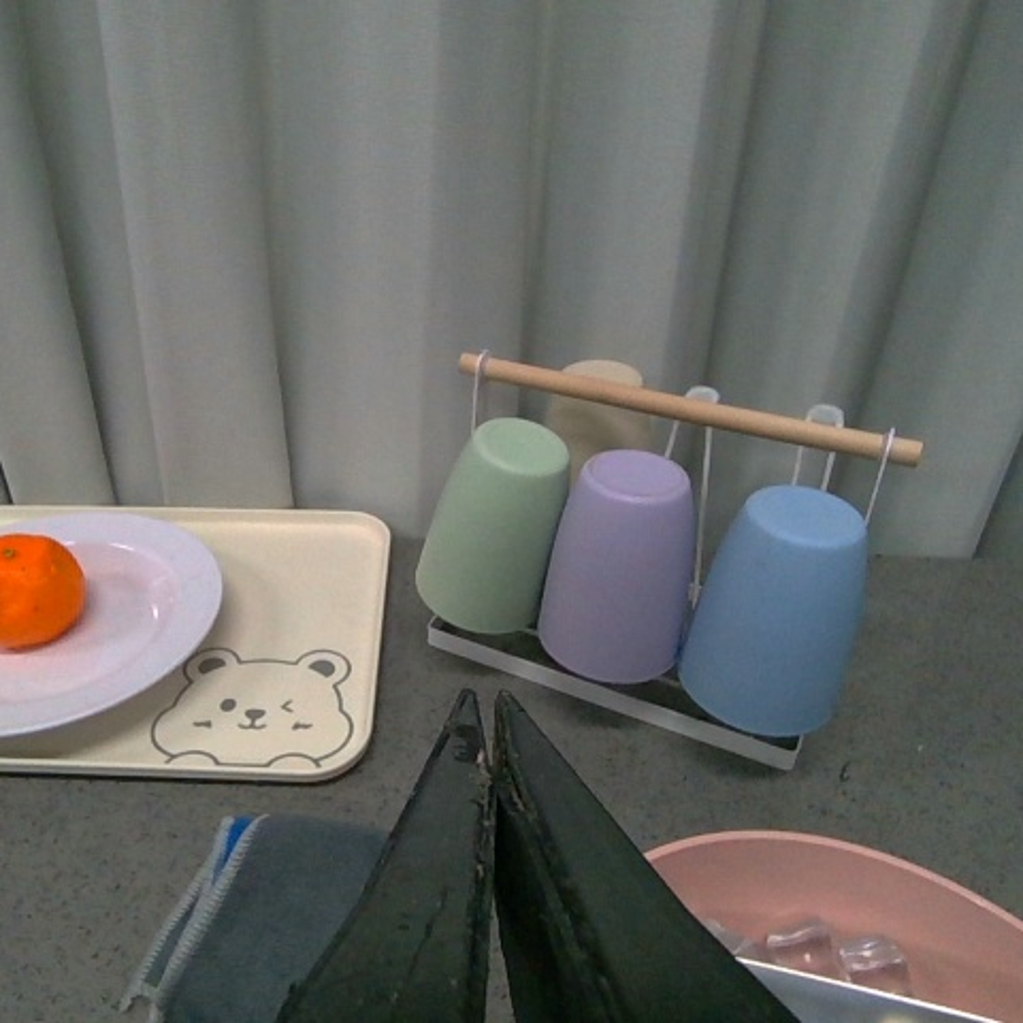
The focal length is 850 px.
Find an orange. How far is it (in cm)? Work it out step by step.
Location: (20, 585)
Edge pixels: (5, 536), (40, 641)
Size in pixels = sqrt((40 - 5)^2 + (641 - 536)^2) = 111 px
Real size ≈ 7.2 cm
Distance = focal length * real size / size in pixels = 850 * 7.2 / 111 = 55.1 cm
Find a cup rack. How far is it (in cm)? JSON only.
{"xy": [655, 702], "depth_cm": 49.4}
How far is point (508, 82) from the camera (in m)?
0.51
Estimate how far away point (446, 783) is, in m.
0.08
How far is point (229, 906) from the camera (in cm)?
37.9
